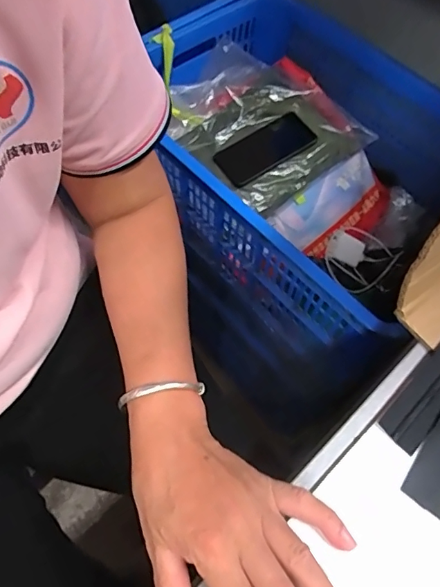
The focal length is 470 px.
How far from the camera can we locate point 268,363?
0.82 meters

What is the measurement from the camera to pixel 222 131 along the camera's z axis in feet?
2.62

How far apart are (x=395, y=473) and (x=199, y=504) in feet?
0.44

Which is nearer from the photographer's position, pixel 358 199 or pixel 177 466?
pixel 177 466

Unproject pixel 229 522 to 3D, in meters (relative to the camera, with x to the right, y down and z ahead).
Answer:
(0.005, 0.134, 0.273)

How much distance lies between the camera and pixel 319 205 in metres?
0.81

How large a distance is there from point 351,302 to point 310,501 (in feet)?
0.97

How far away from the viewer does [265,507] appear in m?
0.29

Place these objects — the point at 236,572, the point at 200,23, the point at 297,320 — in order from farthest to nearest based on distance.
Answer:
the point at 200,23 > the point at 297,320 > the point at 236,572

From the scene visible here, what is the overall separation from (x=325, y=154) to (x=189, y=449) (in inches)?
24.98

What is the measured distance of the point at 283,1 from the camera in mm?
839

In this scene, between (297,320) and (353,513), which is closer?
(353,513)

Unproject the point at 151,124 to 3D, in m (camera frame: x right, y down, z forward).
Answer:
(-0.050, -0.124, 0.343)

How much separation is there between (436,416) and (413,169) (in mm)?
623

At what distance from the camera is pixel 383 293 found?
698 millimetres

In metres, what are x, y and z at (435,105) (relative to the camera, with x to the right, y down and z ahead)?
(0.343, -0.299, 0.744)

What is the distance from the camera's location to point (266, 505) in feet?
0.96

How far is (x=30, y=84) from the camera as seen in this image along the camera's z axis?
0.795 ft

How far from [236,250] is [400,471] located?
445 millimetres

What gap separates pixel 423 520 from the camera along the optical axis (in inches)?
11.89

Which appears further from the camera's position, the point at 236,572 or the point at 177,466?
the point at 177,466

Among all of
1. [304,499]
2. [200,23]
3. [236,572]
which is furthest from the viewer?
[200,23]

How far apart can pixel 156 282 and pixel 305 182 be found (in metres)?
0.49
